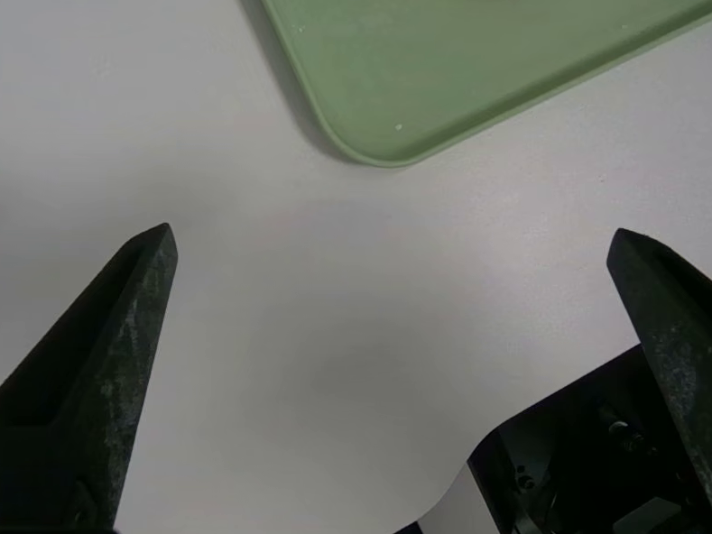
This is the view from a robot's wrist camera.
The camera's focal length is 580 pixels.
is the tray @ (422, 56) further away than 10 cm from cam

yes

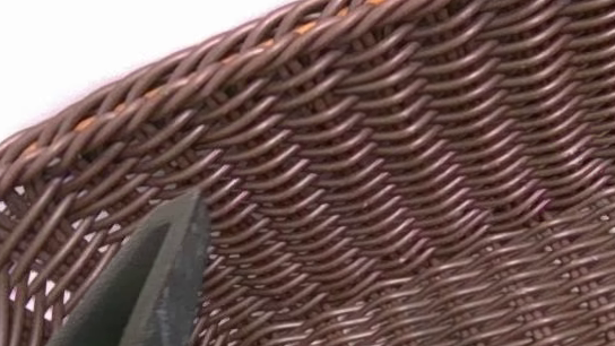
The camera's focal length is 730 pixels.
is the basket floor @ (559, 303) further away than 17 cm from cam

yes

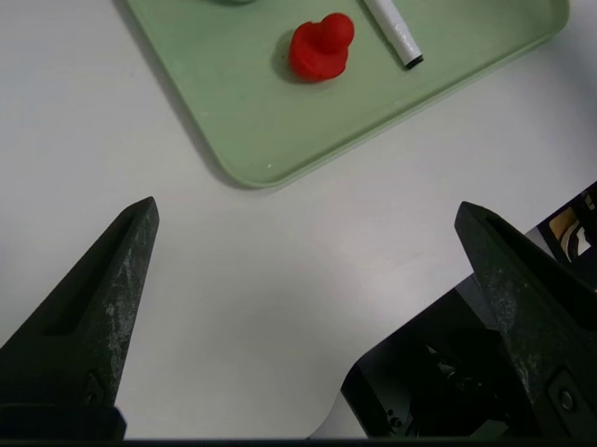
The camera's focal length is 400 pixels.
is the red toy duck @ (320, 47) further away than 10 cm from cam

yes

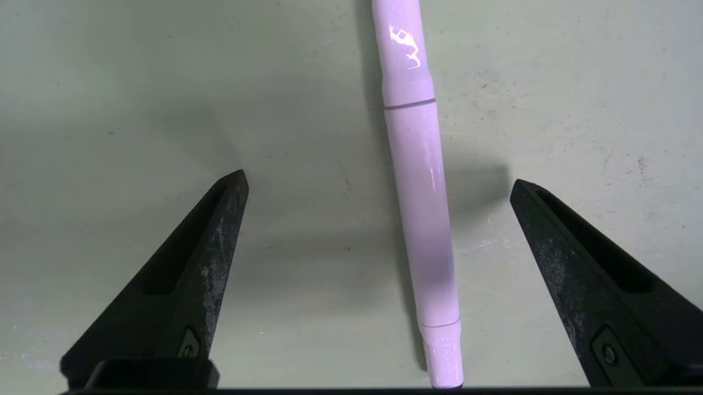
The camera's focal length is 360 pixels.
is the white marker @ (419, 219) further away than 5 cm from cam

yes

